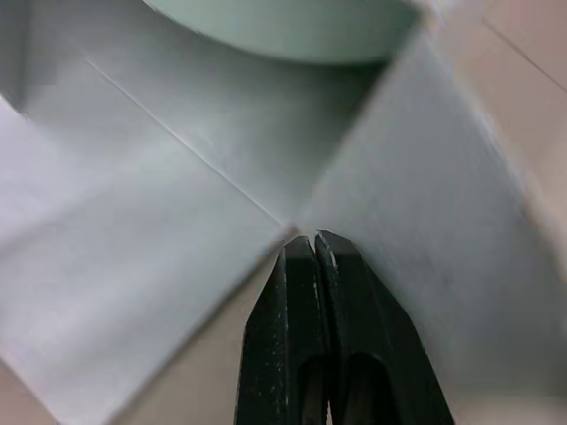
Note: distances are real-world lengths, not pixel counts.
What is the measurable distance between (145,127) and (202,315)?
7.6 centimetres

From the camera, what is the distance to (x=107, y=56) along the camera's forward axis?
14.4 centimetres

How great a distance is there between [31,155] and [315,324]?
0.119m

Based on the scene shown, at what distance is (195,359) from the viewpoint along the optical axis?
102mm

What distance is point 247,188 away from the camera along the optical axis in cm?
12.8

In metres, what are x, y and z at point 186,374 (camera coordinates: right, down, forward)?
(-0.029, 0.046, 0.100)

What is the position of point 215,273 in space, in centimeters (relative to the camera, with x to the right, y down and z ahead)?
(-2.3, 1.9, 11.3)

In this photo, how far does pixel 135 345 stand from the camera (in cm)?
10.1

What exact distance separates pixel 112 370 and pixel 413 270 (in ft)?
0.282

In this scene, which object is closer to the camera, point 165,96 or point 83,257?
point 83,257

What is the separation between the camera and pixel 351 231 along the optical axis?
3.26 inches

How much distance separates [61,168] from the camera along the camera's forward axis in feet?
0.398

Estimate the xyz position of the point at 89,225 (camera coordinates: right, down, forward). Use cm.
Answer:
(-6.5, 0.3, 11.5)

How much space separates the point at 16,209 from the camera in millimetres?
113

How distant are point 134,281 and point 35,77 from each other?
0.093m

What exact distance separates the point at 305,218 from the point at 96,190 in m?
0.074

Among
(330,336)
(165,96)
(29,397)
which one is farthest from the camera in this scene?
(165,96)

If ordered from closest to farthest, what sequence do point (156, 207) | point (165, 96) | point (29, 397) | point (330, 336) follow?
1. point (330, 336)
2. point (29, 397)
3. point (156, 207)
4. point (165, 96)

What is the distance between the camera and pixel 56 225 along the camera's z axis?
113 mm

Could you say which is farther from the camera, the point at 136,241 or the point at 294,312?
the point at 136,241

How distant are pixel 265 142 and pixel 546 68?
0.514 ft

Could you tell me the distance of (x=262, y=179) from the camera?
0.426 ft

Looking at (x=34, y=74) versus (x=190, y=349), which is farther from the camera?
(x=34, y=74)
